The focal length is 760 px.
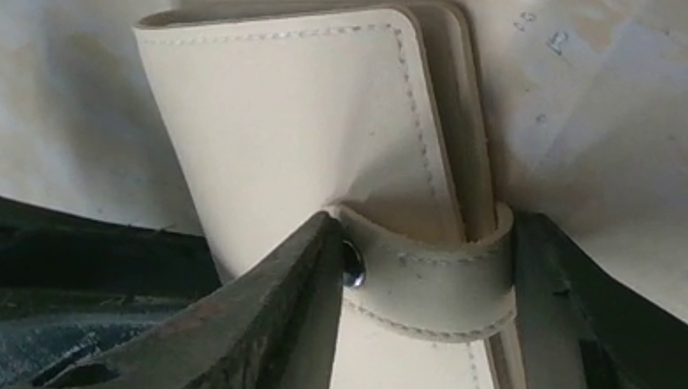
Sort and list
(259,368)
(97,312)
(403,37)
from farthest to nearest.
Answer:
1. (97,312)
2. (403,37)
3. (259,368)

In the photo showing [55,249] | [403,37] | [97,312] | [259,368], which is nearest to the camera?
[259,368]

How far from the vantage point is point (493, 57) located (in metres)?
0.135

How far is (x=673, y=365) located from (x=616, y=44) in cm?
6.2

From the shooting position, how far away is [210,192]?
18.2cm

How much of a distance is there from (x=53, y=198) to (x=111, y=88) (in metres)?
0.069

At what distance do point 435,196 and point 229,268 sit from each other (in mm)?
71

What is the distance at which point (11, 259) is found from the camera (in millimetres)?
201

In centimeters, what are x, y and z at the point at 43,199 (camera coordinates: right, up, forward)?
(-10.0, -0.1, 27.4)

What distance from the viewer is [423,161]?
0.455 feet

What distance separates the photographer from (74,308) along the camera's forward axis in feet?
0.578

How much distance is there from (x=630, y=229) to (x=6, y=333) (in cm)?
12.9

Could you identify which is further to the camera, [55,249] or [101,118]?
[101,118]

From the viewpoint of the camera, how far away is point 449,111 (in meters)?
0.139

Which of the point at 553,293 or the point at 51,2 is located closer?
the point at 553,293

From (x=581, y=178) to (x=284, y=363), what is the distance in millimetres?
69

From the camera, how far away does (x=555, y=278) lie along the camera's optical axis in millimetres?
106

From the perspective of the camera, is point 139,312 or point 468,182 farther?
point 139,312

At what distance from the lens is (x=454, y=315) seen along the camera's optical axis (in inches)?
5.70

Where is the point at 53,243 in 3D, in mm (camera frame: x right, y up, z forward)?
(-70, -11, 201)

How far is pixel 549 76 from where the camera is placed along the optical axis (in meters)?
0.130

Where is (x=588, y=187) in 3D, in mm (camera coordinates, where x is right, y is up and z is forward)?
(45, 1, 137)

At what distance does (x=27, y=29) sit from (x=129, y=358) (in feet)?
0.553
